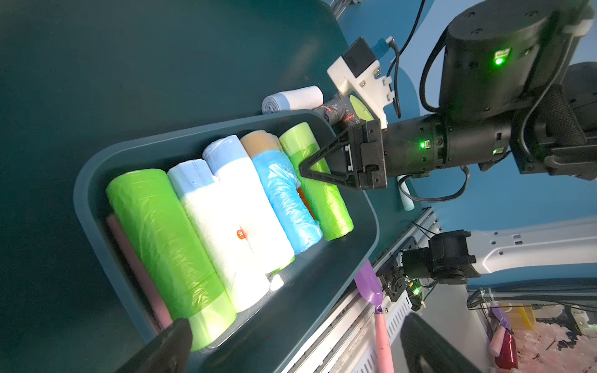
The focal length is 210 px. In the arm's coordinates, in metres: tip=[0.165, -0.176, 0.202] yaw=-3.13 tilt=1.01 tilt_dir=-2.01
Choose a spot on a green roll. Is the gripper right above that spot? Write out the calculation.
Green roll: at (141, 196)
Spot straight below the gripper: (220, 309)
Error right in the picture ≈ -0.074 m
Error up in the picture ≈ 0.078 m
Picture right, in the arm's axes = (cos(yaw), sin(yaw)) = (cos(-3.13), sin(-3.13)) = (-1.000, -0.012)
Picture up, in the arm's axes = (-sin(yaw), cos(yaw)) = (0.012, -1.000)
Move = error right * picture right + error up * picture up = -0.074 * (-1.000, -0.012) + 0.078 * (0.012, -1.000) = (0.075, -0.077) m
New position = tip + move = (0.165, -0.176) + (0.075, -0.077) = (0.240, -0.253) m
Length of the move = sqrt(0.075^2 + (-0.077)^2) = 0.107 m
Lined up (within 0.02 m)? 0.107 >= 0.02, so no
